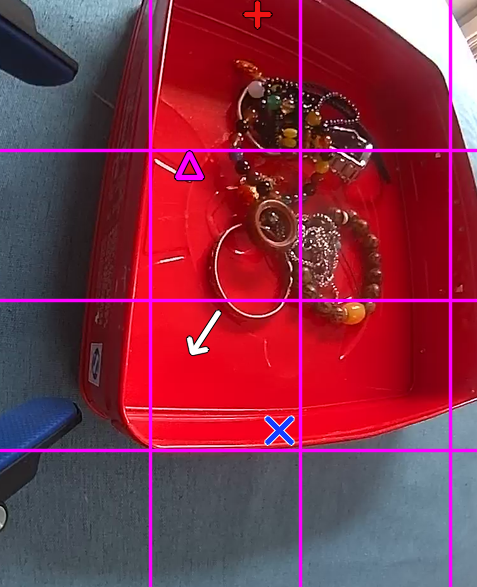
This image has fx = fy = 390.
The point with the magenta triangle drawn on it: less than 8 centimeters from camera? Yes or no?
no

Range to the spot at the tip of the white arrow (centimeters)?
about 18 centimeters

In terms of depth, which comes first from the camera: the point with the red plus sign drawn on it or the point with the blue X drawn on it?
the point with the blue X drawn on it

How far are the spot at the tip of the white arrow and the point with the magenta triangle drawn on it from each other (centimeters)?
about 9 centimeters

